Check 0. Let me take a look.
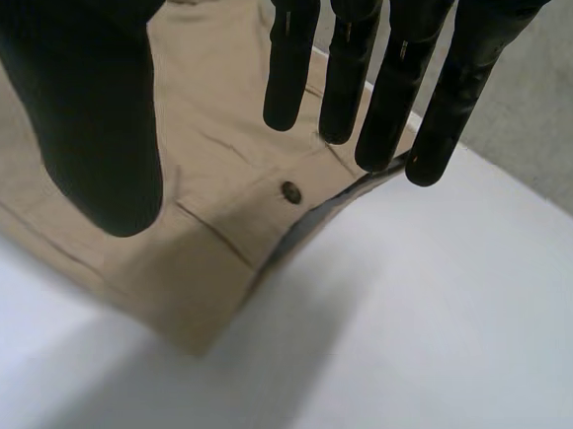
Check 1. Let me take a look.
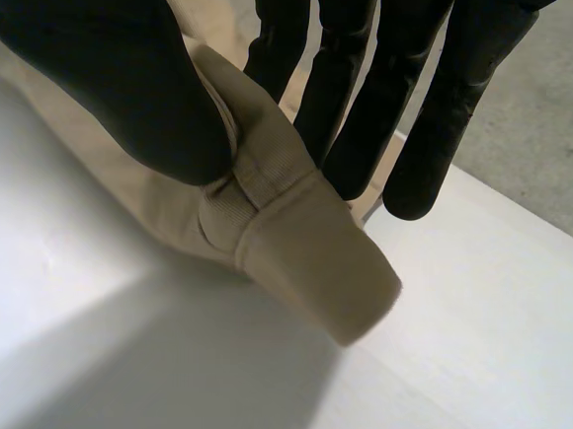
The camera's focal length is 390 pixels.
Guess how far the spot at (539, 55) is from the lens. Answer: About 55.8 centimetres.
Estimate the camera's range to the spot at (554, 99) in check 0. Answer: About 57.4 centimetres.
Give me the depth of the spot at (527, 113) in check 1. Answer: About 58.6 centimetres.
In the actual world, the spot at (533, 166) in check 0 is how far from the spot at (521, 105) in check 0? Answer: About 10.1 centimetres.
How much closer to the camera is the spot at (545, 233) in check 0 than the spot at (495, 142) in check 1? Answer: 10.5 centimetres.
